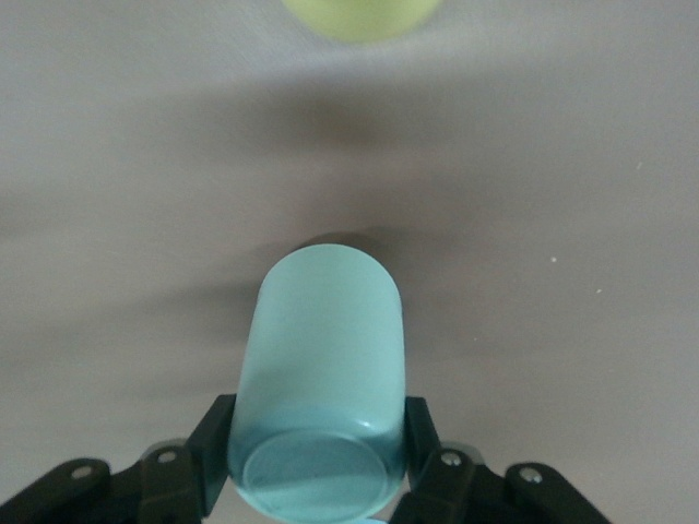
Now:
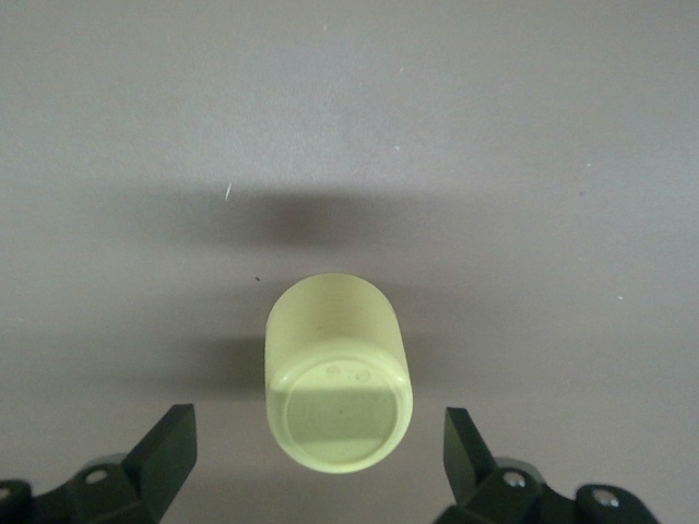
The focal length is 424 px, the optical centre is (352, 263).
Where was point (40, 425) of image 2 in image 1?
[5, 145]
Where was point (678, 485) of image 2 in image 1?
out of view
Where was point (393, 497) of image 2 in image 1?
[481, 184]
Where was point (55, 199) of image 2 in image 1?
out of view
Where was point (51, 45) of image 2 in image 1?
out of view
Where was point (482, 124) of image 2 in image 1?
out of view
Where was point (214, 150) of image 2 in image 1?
out of view
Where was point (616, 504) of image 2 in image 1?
on the gripper
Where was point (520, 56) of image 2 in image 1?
out of view
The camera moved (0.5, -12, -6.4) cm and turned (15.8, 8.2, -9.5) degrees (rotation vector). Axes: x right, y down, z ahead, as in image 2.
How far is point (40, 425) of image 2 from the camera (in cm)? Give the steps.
Match in image 1: (5, 145)
Lens distortion: small
With the camera's turn undone = (5, 145) rotated by (-15.8, -8.2, 9.5) degrees = (-66, 193)
Shift in y = 193 − 425 = -232 px
Pixels from centre = 193 − 263 = -70 px
Depth = (focal length × move down − pixels from centre × move ahead) ÷ shift = (424 × (-12) − (-70) × (-6.4)) ÷ (-232) = (-5088 − 448) ÷ (-232) = -5536 ÷ (-232) = 23.9 cm
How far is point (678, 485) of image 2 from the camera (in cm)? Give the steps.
Match in image 1: out of view, so can't triangulate
Estimated depth ≈ 27.8 cm
